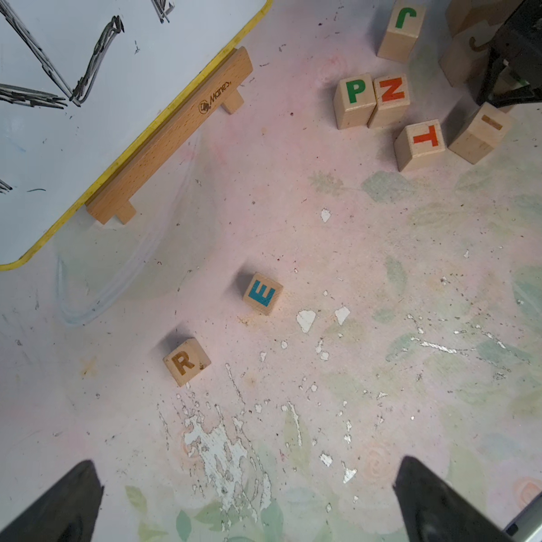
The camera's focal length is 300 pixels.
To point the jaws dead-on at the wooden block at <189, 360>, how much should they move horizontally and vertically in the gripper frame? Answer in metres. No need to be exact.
Left: 0.05m, down: 0.09m
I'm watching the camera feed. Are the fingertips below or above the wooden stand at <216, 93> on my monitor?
Below
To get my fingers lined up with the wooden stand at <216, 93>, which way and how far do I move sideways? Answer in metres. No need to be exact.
Left: 0.03m
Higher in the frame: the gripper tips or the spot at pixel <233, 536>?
The gripper tips
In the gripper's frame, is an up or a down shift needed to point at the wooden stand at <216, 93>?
Up
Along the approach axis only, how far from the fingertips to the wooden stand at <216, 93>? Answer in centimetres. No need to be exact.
25cm
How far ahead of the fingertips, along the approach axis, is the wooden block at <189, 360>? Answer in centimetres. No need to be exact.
16cm
